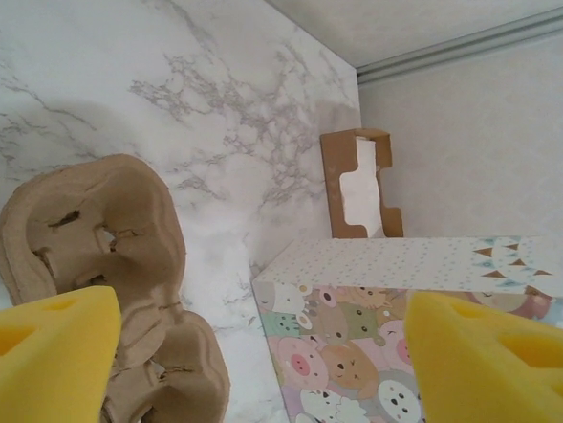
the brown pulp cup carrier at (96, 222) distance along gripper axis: 13.4 centimetres
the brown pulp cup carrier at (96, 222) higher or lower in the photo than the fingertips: Higher
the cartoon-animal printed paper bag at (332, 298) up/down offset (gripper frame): Down: 18.6 centimetres
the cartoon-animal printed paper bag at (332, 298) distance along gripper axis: 18.9 centimetres
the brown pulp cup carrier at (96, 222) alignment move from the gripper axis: Left: 11.1 centimetres; down: 6.6 centimetres
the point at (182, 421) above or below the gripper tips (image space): Below
